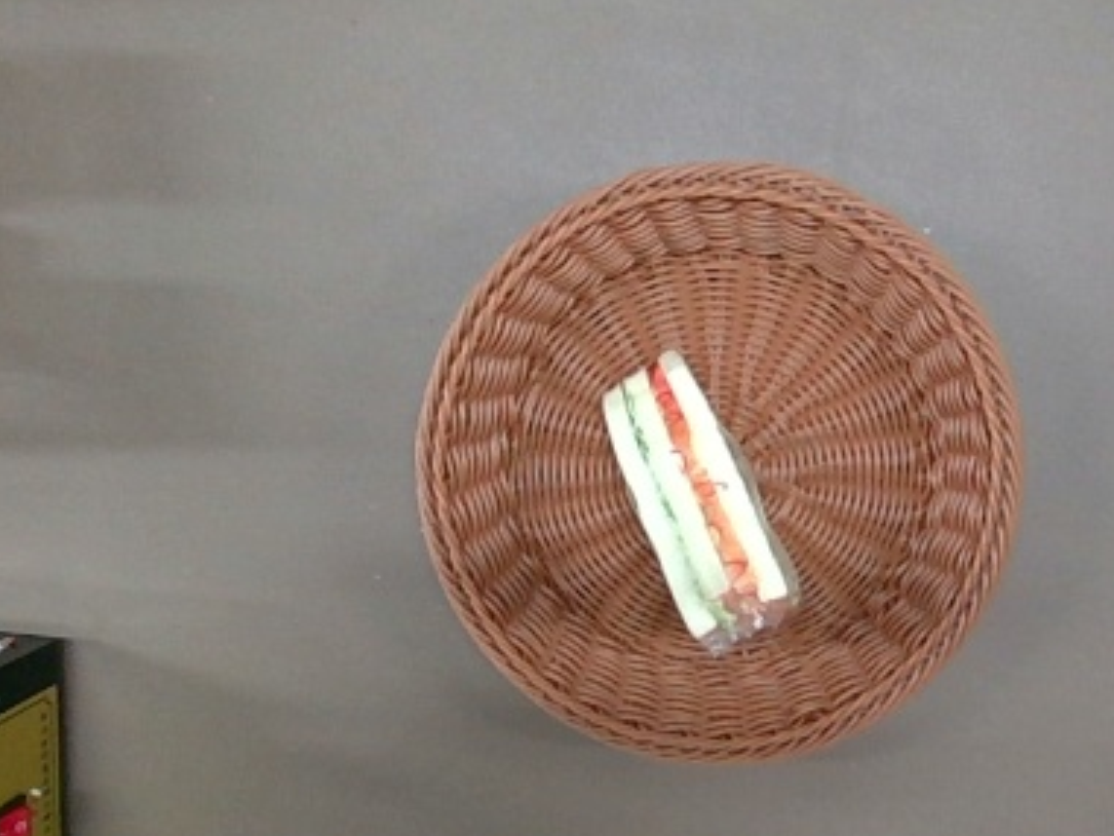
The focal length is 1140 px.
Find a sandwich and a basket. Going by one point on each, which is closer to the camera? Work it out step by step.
Sandwich: pixel (723, 559), depth ≈ 49.7 cm
Basket: pixel (846, 355), depth ≈ 57.9 cm
Comparison: 49.7 < 57.9
Answer: sandwich
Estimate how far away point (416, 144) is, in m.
0.571
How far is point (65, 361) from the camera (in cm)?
59.1
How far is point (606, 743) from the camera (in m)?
0.638
